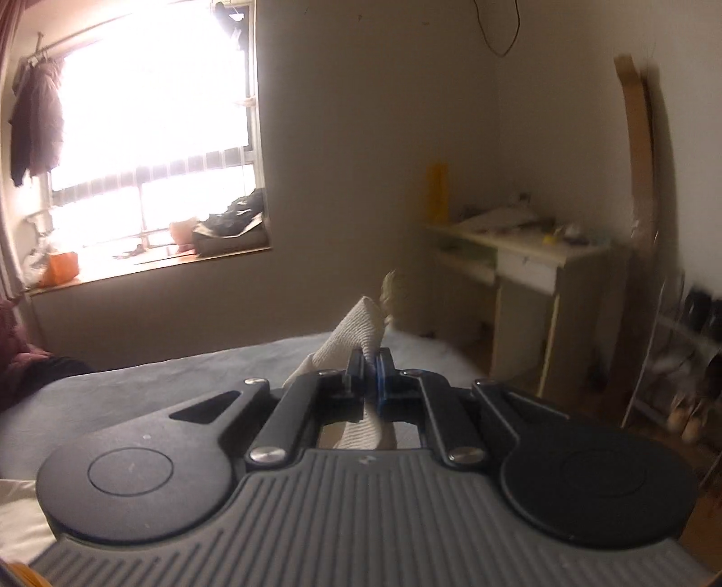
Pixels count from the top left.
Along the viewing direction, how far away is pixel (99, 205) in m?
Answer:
about 1.63 m
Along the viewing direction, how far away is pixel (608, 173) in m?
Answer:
about 0.98 m
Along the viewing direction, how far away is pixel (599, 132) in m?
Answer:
about 0.96 m
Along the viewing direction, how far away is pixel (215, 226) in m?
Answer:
about 1.40 m
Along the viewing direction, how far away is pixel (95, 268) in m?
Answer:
about 1.34 m
